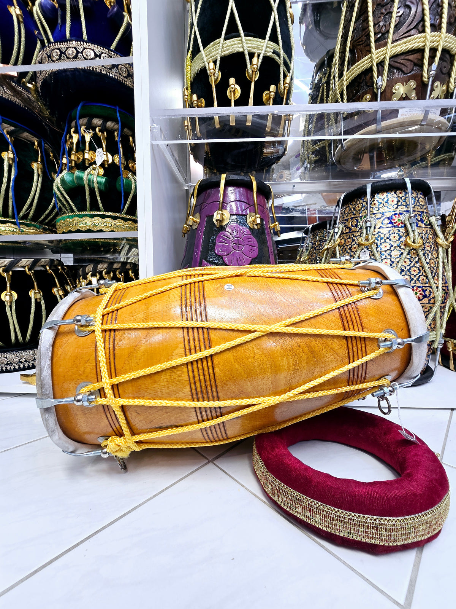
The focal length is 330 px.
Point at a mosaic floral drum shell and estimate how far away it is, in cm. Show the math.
Pixel: (396, 239)
Opposite edges: (361, 197), (446, 300)
Span in the image = √((446 − 361)² + (300 − 197)²) = 134 px
Physical span ≈ 26.7 cm
Distance from the camera = focal length × physical span ÷ span in the image = 330 × 26.7 ÷ 134 = 65.8 cm
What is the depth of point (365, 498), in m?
0.345
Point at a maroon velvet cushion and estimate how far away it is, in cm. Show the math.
Pixel: (357, 495)
Opposite edges: (254, 450), (447, 511)
Span in the image = √((447 − 254)² + (511 − 450)²) = 202 px
Physical span ≈ 22.4 cm
Distance from the camera = focal length × physical span ÷ span in the image = 330 × 22.4 ÷ 202 = 36.6 cm
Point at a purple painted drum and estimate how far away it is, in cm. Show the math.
Pixel: (229, 223)
Opposite edges: (188, 267), (266, 184)
Span in the image = √((266 − 188)² + (267 − 184)²) = 114 px
Physical span ≈ 24.6 cm
Distance from the camera = focal length × physical span ÷ span in the image = 330 × 24.6 ÷ 114 = 71.2 cm
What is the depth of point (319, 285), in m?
0.439
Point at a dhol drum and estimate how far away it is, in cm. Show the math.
Pixel: (222, 354)
Opposite edges: (37, 385), (423, 318)
Span in the image = √((423 − 37)² + (385 − 318)²) = 392 px
Physical span ≈ 49.2 cm
Distance from the camera = focal length × physical span ÷ span in the image = 330 × 49.2 ÷ 392 = 41.4 cm
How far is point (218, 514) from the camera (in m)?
0.381
